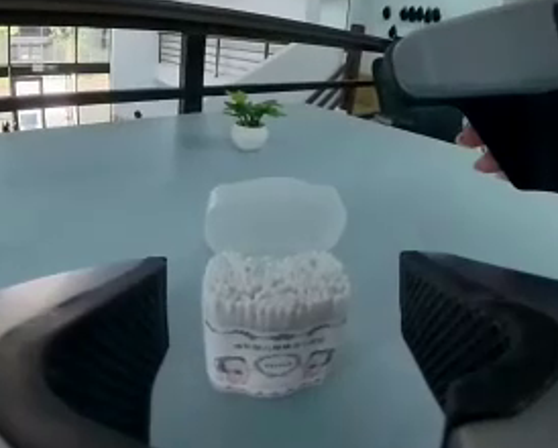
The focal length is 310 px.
Prompt: Taking depth into account, what's the distance between the point at [86, 133] and the point at [251, 334] (cm)? Roughly is fine. Don't use digits.
Response: Fifty-two centimetres

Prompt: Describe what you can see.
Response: An open container of cotton swabs stands on a table between two black gripper jaws, with a small potted plant and a dark railing behind it and part of a hand at the right.

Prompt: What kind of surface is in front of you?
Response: It is a smooth, pale blue-grey tabletop.

Prompt: The point at [265, 31] is how far from the container at [273, 318] (cm)? Roughly is fine. Don't use digits.
Response: Ninety centimetres

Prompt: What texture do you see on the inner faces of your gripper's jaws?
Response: The inner faces of the jaws are covered with ridges.

Prompt: Camera-to-container at [273, 318] range (cm)? Roughly is fine. Don't use digits.
Response: Fourteen centimetres

Prompt: Distance from the point at [275, 290] to the point at [516, 53] (cm)? Roughly is fine. Don't use digits.
Response: Thirteen centimetres

